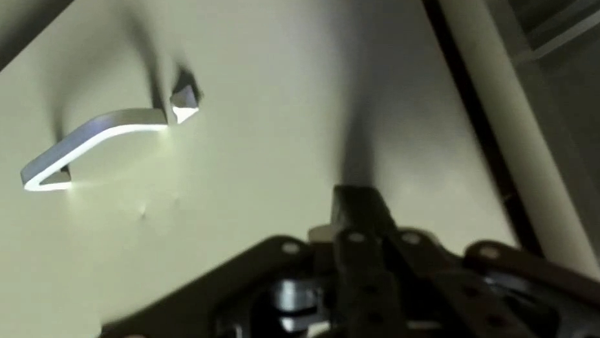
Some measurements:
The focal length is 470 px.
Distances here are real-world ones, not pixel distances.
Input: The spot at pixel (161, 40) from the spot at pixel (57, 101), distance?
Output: Approximately 98 millimetres
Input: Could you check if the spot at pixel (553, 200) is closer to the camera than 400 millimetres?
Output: Yes
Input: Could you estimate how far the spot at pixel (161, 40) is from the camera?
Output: Approximately 240 millimetres
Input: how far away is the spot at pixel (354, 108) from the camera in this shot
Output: Approximately 190 millimetres
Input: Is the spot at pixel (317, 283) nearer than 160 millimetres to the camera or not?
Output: Yes
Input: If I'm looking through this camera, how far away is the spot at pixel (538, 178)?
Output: Approximately 172 millimetres
